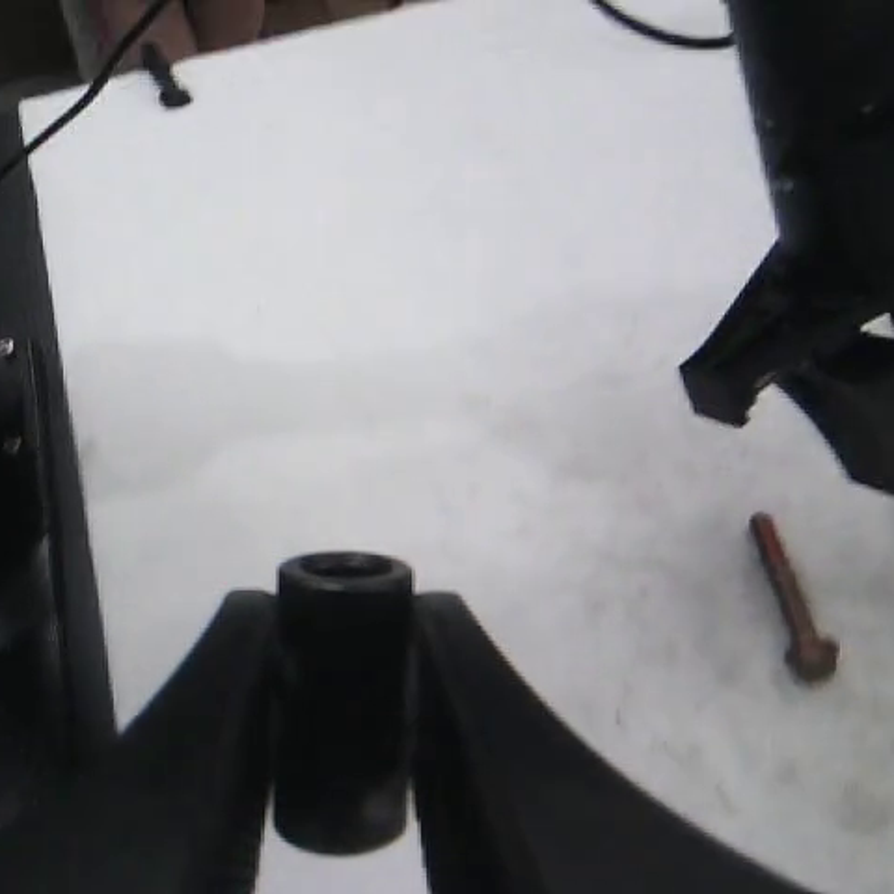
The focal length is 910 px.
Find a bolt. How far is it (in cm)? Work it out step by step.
Position in the image: (788, 596)
Edges: (754, 543), (826, 680)
Apparent size = sqrt((826 - 754)^2 + (680 - 543)^2) = 155 px
Physical size: about 6.3 cm
Distance = focal length * physical size / apparent size = 910 * 6.3 / 155 = 37.0 cm
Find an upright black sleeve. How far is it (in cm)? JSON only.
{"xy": [341, 688], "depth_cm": 10.5}
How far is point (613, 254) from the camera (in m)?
0.535
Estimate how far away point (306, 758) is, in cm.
10.6
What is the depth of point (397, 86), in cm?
66.8
